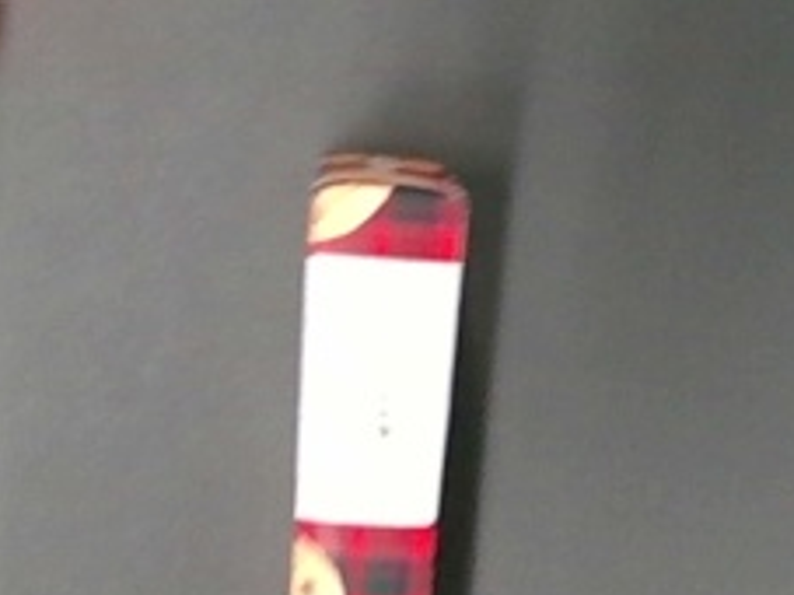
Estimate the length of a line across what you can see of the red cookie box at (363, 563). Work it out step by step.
Actual size ~ 4.2 cm
Endpoints: (290, 557), (436, 570)
Size in pixels = sqrt((436 - 290)**2 + (570 - 557)**2) = 147 px
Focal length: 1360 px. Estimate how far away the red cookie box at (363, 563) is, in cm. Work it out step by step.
Distance = focal length * actual size / size in pixels = 1360 * 4.2 / 147 = 38.9 cm
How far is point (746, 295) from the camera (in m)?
0.45
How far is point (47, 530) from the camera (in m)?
0.47
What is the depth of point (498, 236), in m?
0.45
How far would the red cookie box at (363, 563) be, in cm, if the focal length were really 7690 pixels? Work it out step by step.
Distance = focal length * actual size / size in pixels = 7690 * 4.2 / 147 = 219.7 cm
